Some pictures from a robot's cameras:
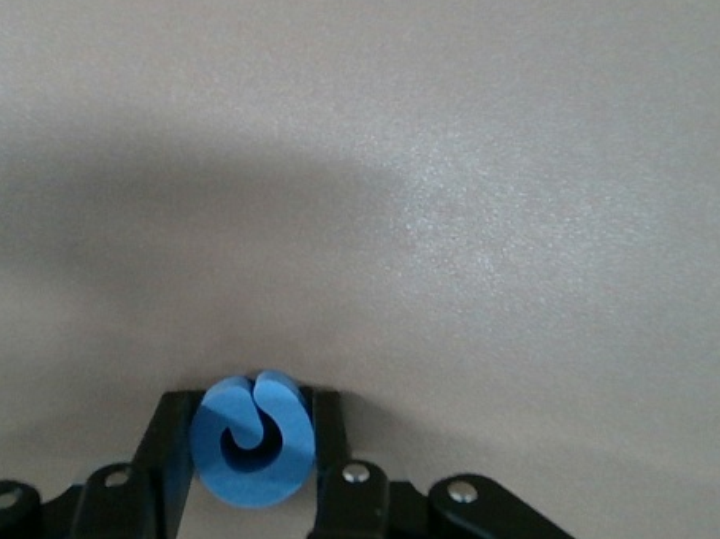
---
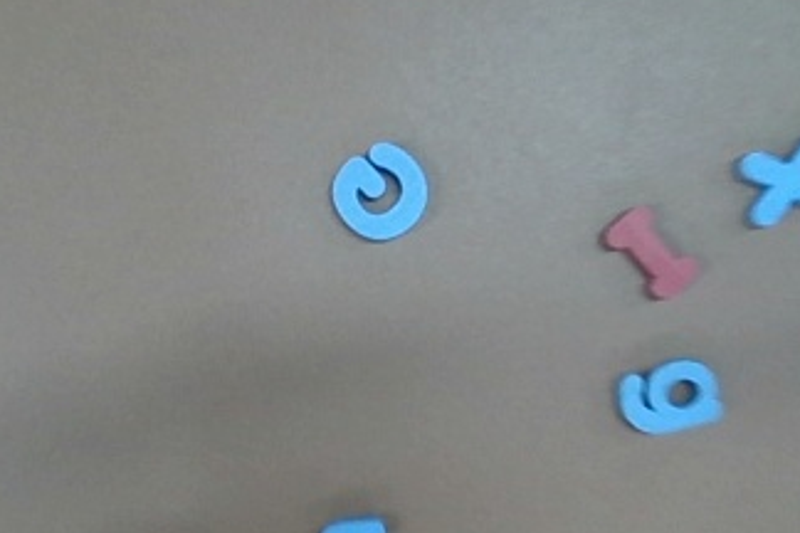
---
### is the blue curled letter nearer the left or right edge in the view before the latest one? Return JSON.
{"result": "left"}

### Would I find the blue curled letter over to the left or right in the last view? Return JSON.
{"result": "right"}

